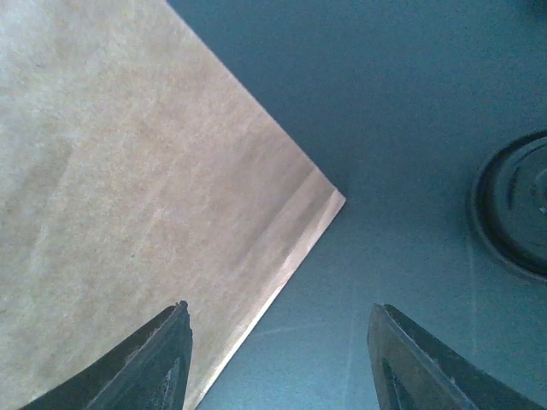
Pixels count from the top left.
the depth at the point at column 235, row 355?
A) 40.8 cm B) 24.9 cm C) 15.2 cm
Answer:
B
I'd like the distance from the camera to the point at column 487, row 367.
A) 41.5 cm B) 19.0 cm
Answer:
B
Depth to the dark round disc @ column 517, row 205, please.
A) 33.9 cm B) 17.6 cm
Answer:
B
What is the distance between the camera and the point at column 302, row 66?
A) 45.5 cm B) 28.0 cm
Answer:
B
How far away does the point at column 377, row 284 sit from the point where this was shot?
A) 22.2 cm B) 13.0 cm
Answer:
A
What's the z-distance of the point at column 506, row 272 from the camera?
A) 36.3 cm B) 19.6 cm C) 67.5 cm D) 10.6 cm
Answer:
B
